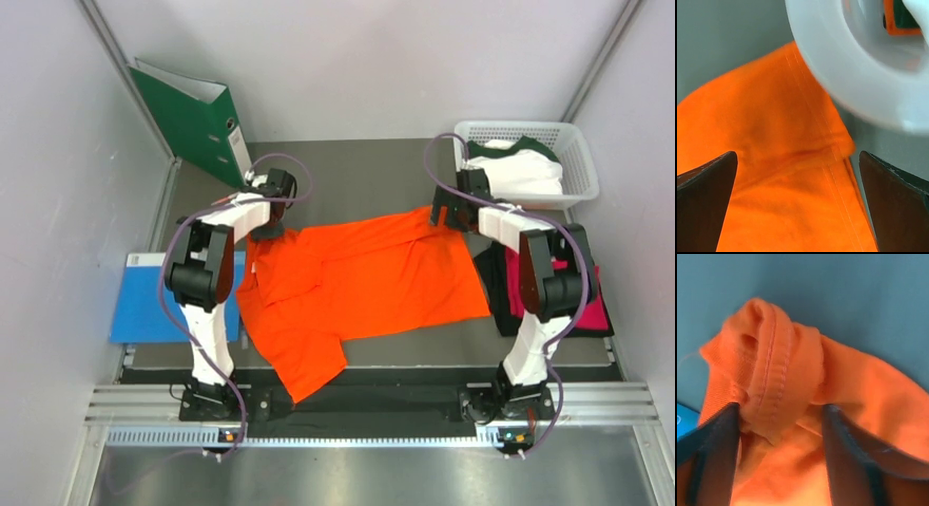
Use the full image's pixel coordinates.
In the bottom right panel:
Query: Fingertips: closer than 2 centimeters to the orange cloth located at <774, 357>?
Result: Nope
